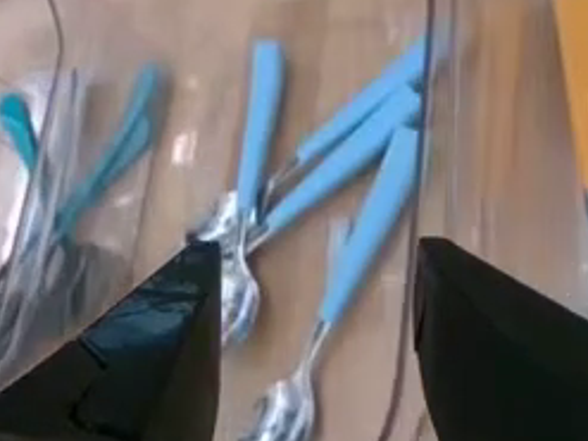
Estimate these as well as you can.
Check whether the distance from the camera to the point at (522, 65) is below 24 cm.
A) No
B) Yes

A

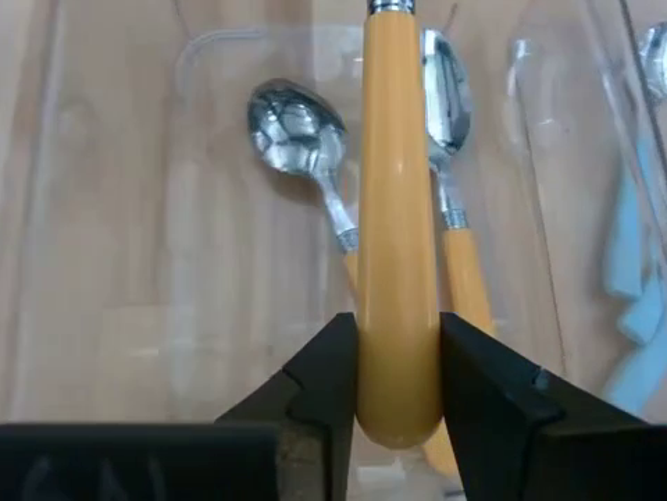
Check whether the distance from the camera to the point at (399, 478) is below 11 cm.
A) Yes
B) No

B

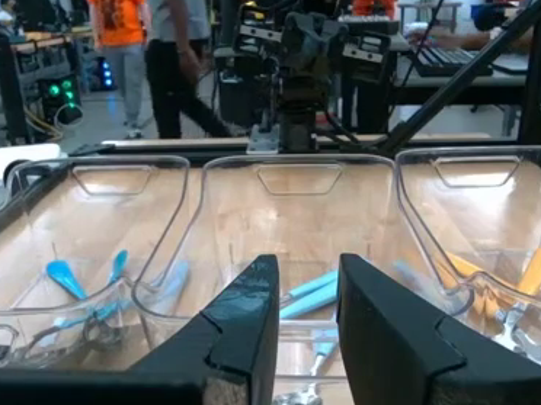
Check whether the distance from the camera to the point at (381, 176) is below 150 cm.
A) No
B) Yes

B

